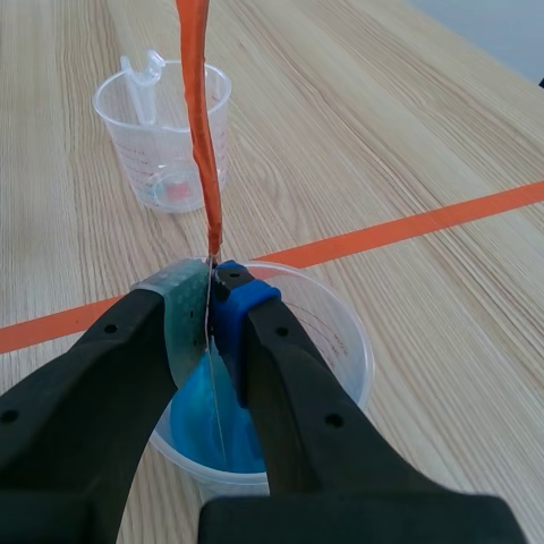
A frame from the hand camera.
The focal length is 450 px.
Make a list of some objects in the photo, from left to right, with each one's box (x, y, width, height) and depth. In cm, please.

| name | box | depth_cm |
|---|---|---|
| clear plastic cup | [93, 51, 138, 162] | 34.7 |
| clear plastic cup | [150, 262, 224, 236] | 27.8 |

